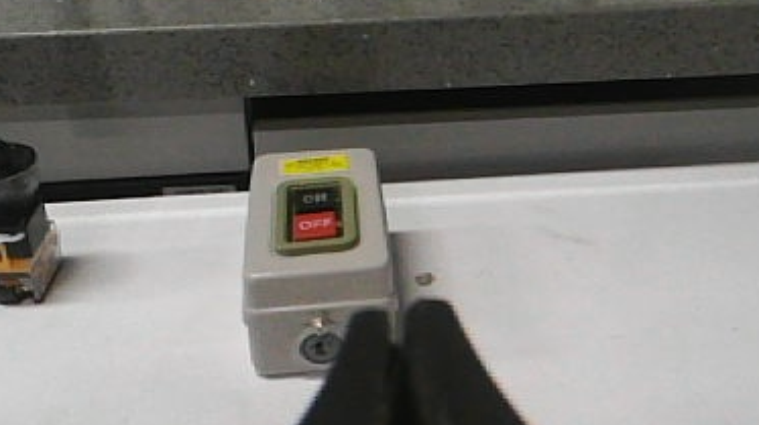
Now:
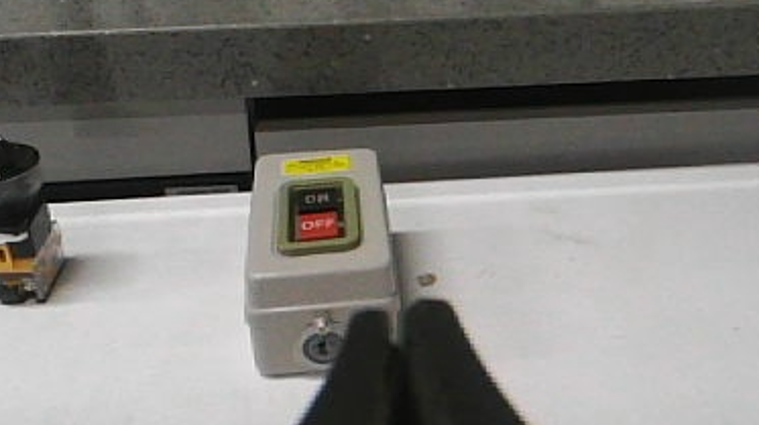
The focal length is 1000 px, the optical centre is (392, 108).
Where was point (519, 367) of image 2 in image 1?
[517, 366]
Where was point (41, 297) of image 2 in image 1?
[38, 298]
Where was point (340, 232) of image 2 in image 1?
[338, 232]
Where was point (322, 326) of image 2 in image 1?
[320, 326]
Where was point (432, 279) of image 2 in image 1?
[431, 279]
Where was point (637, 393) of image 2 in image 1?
[636, 393]
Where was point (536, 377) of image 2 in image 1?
[534, 377]
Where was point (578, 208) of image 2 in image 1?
[577, 207]
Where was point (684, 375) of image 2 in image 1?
[682, 375]
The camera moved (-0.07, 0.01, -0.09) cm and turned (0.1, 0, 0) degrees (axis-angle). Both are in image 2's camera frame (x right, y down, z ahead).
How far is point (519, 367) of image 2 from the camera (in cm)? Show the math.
In image 1: (517, 366)
Lens distortion: small
Corrected for the turn = (517, 366) rotated by (-0.1, 0, 0) degrees = (517, 368)
Disparity in x = 517 - 519 = -2 px, too small to triangulate
Depth by eye: about 40.4 cm
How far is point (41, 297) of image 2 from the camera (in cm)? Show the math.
In image 1: (38, 298)
Lens distortion: small
Corrected for the turn = (38, 298) rotated by (-0.1, 0, 0) degrees = (38, 300)
Disparity in x = 38 - 41 = -3 px, too small to triangulate
Depth by eye: about 45.1 cm
